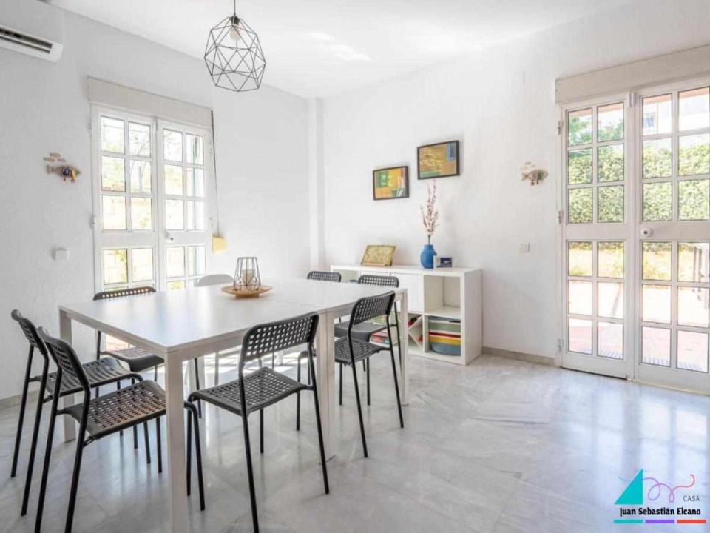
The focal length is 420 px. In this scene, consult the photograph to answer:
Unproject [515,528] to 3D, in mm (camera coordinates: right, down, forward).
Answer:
(657, 1070, 1731)

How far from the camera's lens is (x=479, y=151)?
410 cm

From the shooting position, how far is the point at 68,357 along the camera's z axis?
5.06 ft

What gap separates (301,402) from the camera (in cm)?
302

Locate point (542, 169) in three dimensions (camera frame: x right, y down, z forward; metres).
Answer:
(1.65, -0.86, 3.73)

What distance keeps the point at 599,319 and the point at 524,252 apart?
822 millimetres

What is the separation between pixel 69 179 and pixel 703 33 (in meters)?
4.78

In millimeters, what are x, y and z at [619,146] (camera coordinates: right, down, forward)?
(2103, -957, 3384)

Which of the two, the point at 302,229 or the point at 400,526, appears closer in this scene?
the point at 400,526

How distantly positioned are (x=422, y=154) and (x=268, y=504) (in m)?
3.57

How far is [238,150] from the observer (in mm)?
4402

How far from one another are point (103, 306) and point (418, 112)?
3.53m

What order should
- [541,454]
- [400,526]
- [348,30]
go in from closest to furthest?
[400,526] < [541,454] < [348,30]

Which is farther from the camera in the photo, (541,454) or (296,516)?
(541,454)

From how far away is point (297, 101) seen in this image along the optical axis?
16.8 ft

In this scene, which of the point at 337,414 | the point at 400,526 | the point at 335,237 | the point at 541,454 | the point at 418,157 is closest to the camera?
the point at 400,526

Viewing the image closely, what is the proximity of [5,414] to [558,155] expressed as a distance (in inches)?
183

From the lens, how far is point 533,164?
3.78 metres

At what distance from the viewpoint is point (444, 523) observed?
1.76m

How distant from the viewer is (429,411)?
2.84 m

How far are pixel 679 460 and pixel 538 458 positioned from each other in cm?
71

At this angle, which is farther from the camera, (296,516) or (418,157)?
(418,157)

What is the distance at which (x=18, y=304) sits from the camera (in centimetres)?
299
